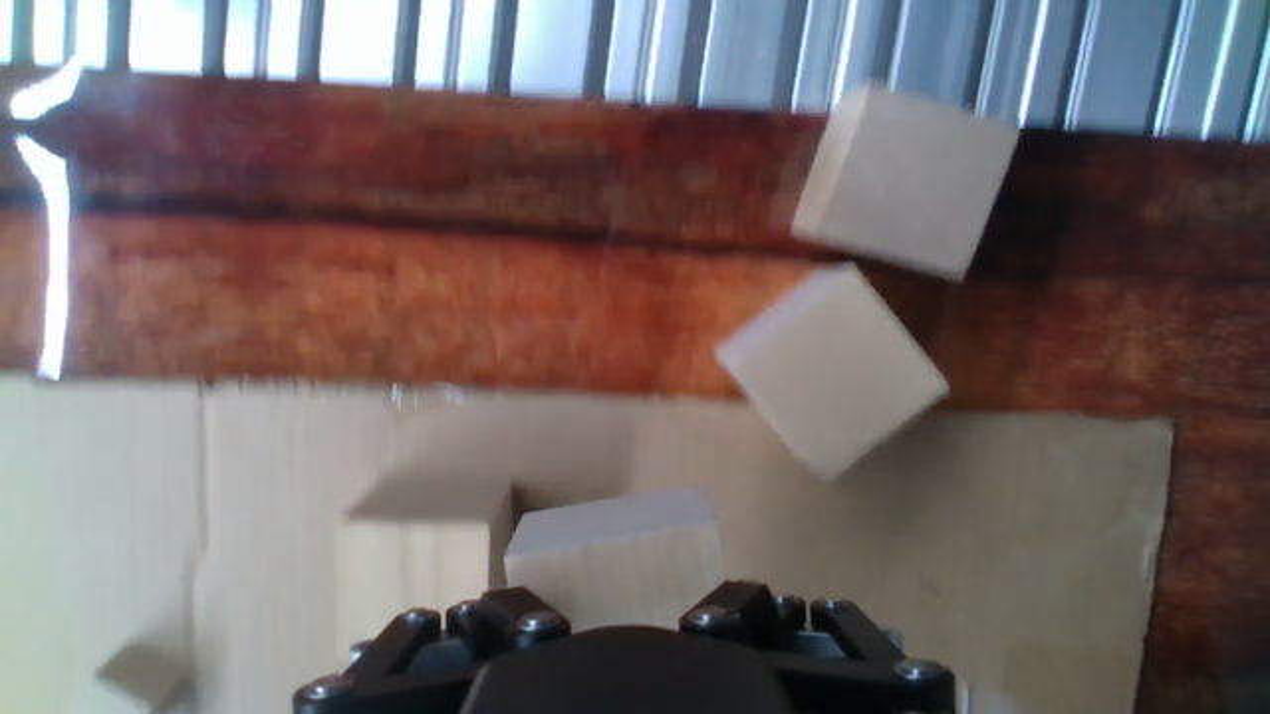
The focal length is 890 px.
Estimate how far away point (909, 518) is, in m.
0.408
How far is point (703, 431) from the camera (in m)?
0.401
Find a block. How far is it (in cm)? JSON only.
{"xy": [909, 165], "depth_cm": 32.8}
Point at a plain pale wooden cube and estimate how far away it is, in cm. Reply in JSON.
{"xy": [425, 532], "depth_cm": 34.4}
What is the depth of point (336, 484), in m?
0.402
